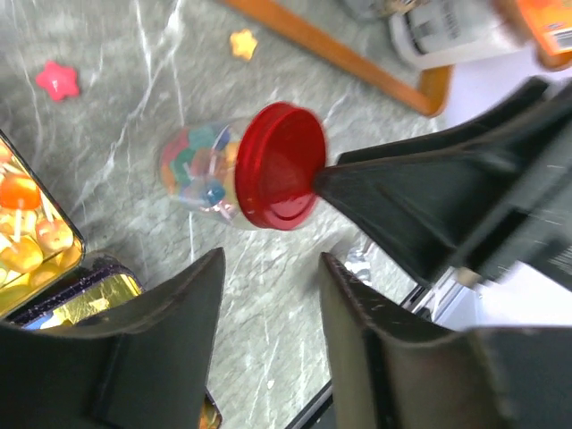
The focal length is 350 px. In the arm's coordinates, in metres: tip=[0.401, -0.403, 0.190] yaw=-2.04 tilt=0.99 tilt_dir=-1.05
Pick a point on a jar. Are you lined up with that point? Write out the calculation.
Jar: at (201, 171)
Spot straight below the gripper: (144, 220)
Error right in the picture ≈ 0.018 m
Error up in the picture ≈ 0.038 m
Picture right, in the arm's axes = (cos(yaw), sin(yaw)) = (cos(-2.04), sin(-2.04)) = (-0.452, -0.892)
Picture up, in the arm's axes = (-sin(yaw), cos(yaw)) = (0.892, -0.452)
Move = error right × picture right + error up × picture up = 0.018 × (-0.452, -0.892) + 0.038 × (0.892, -0.452) = (0.026, -0.033) m
New position = tip + move = (0.401, -0.403) + (0.026, -0.033) = (0.427, -0.436) m
Distance to move = √(0.026² + (-0.033)²) = 0.042 m
Lined up (within 0.02 m)? 0.042 ≥ 0.02, so no
